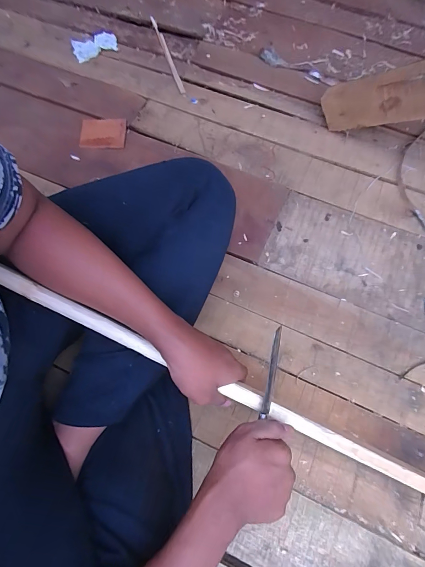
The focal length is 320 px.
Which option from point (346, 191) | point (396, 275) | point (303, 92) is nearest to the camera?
point (396, 275)

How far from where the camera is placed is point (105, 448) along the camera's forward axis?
0.439 m

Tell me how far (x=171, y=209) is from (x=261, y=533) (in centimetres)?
48.4

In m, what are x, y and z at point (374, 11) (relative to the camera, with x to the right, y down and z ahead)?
(0.467, -0.784, 0.927)

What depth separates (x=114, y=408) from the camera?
45.6 centimetres

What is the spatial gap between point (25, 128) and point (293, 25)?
0.766m

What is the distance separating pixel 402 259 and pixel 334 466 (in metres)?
0.410

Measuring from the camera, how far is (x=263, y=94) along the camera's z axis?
0.804m

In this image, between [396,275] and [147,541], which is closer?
[147,541]

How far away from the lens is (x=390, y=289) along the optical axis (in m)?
0.618

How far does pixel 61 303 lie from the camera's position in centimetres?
40.1

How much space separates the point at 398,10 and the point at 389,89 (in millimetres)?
528

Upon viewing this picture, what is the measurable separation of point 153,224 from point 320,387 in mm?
385

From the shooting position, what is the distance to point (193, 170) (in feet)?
1.455

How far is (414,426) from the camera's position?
52.2 centimetres

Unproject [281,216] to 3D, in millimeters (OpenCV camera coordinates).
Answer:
(147, -143, 683)

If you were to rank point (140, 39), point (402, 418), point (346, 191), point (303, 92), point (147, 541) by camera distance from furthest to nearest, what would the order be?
point (140, 39) → point (303, 92) → point (346, 191) → point (402, 418) → point (147, 541)

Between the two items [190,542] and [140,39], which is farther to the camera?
[140,39]

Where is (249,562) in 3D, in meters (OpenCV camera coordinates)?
(0.054, 0.402, 0.465)

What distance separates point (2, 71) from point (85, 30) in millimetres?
259

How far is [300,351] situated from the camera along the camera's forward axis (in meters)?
0.573

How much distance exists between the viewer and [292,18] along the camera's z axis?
911 millimetres

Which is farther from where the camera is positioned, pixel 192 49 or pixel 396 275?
pixel 192 49
